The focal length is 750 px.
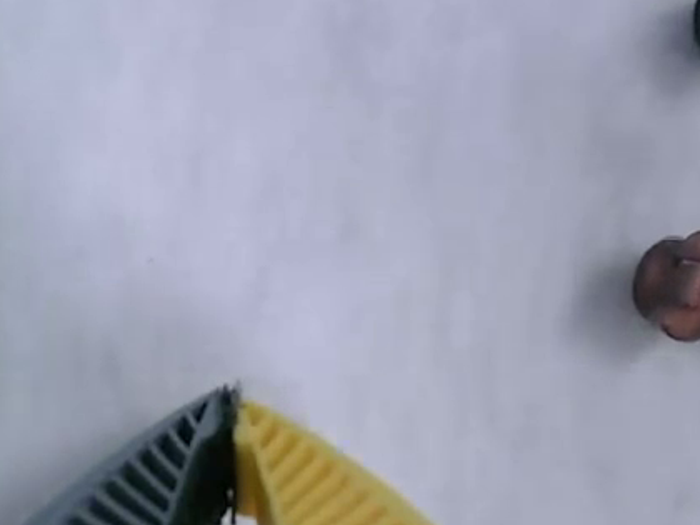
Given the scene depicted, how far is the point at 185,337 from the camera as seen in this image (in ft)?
0.471

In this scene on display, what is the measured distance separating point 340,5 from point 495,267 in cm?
6.3

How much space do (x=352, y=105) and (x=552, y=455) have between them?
0.260ft

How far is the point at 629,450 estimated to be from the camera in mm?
147

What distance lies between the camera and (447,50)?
0.160 m

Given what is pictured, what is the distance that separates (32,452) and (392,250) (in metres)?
0.079

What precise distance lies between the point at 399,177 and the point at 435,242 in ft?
0.050

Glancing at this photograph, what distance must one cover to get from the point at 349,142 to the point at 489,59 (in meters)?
0.034

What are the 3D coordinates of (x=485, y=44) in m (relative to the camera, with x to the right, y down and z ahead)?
(0.028, -0.045, 0.161)

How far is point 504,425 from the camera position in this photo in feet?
0.479

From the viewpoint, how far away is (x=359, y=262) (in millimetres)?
150

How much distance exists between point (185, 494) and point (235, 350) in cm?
4.5

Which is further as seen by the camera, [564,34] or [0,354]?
[564,34]

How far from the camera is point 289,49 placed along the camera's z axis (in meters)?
0.157

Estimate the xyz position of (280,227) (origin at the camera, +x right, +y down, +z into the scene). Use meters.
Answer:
(-0.014, -0.007, 0.150)

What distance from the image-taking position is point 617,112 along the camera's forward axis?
0.160 meters

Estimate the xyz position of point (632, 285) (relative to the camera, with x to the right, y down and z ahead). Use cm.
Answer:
(5.5, 0.5, 15.3)

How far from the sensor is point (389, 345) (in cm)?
14.7

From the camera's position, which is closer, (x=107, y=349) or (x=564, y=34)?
(x=107, y=349)

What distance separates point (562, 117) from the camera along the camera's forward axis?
0.522 ft
